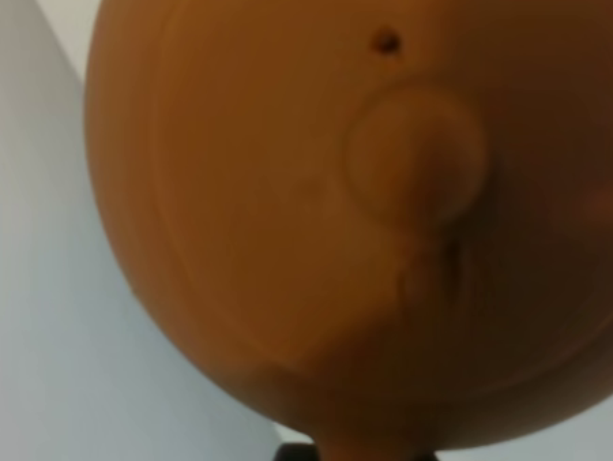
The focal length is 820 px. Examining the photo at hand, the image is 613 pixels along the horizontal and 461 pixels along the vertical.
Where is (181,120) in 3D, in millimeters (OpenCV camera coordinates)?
(-14, -12, 94)

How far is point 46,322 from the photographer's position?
0.391 meters

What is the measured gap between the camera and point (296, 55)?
0.090 metres

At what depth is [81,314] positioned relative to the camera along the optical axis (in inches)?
15.72

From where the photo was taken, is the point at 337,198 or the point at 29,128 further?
the point at 29,128

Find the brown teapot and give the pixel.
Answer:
(390,202)

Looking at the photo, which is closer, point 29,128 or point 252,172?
point 252,172

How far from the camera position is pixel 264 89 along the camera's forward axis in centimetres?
9.1

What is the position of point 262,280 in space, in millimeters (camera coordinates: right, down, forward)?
(-5, 6, 97)

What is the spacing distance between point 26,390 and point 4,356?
19 mm

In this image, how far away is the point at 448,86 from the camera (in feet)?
0.294

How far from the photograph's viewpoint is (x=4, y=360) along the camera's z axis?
0.378m

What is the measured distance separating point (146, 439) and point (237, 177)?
0.342 meters

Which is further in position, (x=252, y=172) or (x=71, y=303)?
(x=71, y=303)

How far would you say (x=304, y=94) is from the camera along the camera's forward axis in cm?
9.1

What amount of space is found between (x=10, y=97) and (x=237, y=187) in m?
0.337

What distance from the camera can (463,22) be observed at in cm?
8.9

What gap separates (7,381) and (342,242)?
1.060ft
